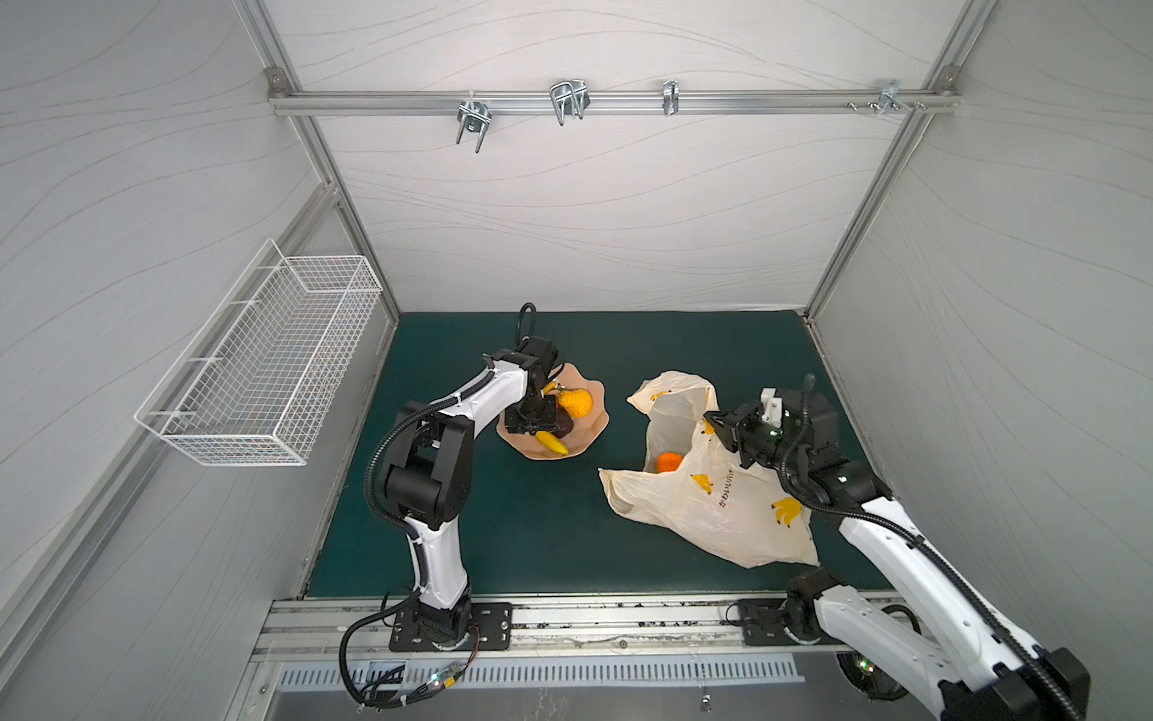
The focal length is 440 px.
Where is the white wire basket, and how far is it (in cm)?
(260, 378), 70.2 cm
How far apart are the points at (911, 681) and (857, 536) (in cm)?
16.9
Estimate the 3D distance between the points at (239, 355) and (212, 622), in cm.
39.7
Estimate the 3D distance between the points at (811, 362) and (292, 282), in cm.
119.9
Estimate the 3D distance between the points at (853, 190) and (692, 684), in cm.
104.9
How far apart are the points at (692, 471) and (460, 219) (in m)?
0.77
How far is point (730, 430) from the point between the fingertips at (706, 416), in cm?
10.0
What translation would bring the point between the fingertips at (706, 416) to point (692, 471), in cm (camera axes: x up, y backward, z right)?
-8.0, 6.5, -4.1
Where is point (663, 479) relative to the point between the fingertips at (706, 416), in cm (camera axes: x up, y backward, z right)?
-9.0, 7.4, -8.9
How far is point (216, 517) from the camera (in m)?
0.66
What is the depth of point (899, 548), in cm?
48.7
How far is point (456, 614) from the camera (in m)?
0.66
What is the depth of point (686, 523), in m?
0.73
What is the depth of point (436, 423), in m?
0.55
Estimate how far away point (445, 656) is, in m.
0.72
